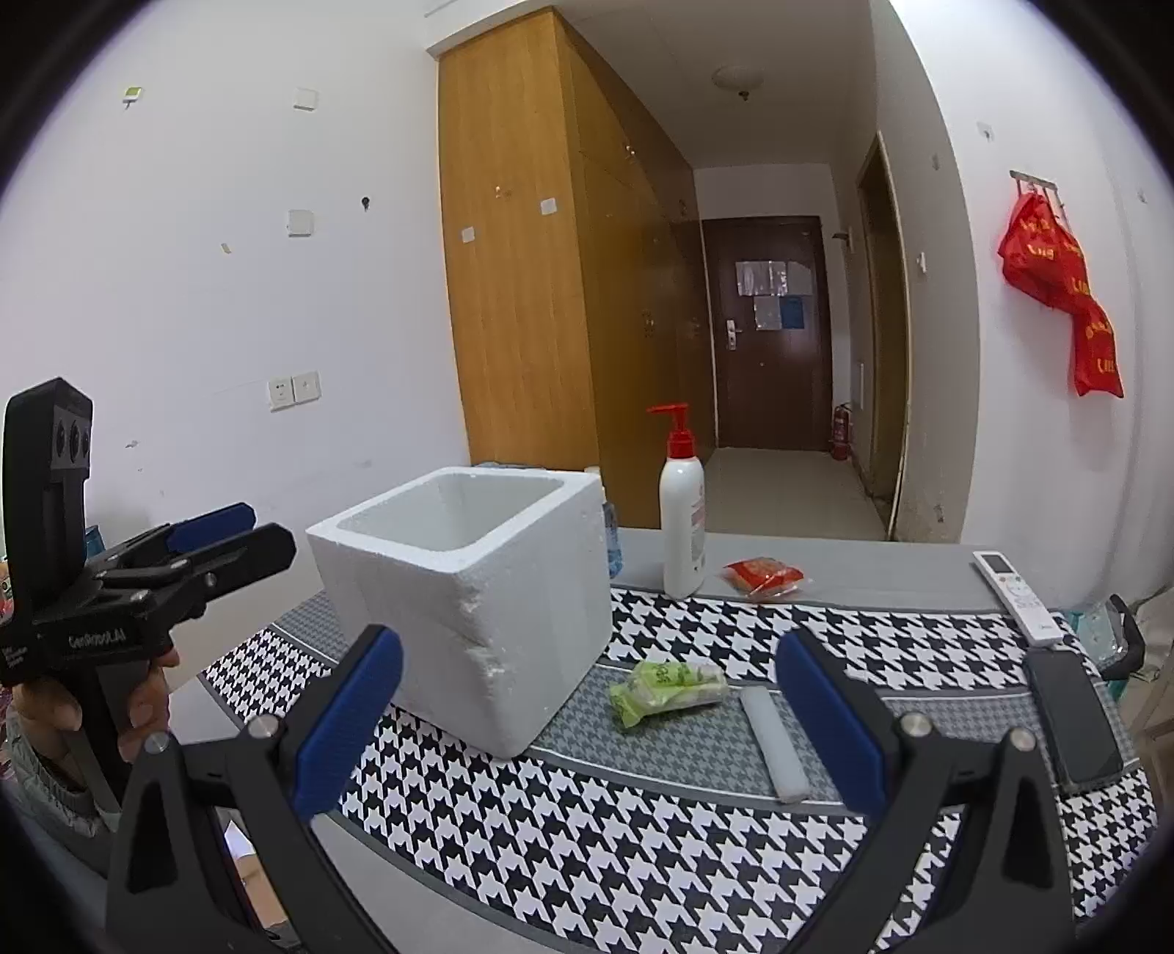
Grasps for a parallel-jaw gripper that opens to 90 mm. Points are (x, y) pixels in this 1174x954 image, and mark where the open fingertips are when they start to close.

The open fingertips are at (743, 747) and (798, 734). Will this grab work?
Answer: Yes

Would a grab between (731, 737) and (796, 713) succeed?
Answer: Yes

